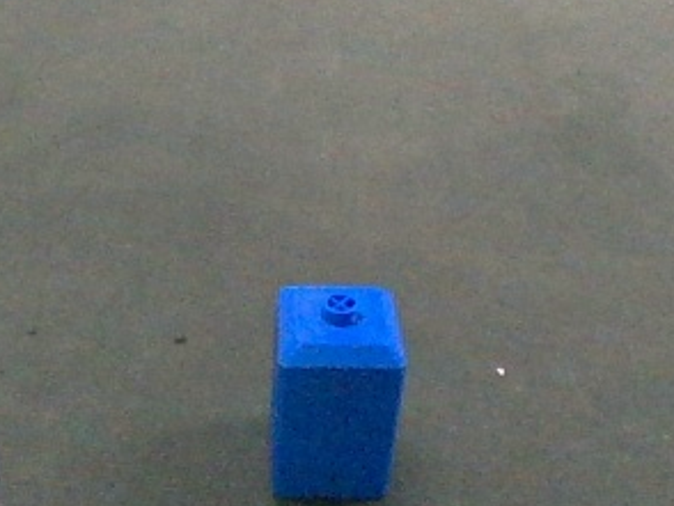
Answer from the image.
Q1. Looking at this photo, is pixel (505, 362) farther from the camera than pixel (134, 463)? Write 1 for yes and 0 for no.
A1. 1

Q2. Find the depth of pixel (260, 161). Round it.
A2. About 23 inches

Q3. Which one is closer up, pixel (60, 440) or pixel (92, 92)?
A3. Pixel (60, 440)

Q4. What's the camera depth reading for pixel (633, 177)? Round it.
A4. About 24 inches

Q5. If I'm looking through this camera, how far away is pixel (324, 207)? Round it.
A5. About 22 inches

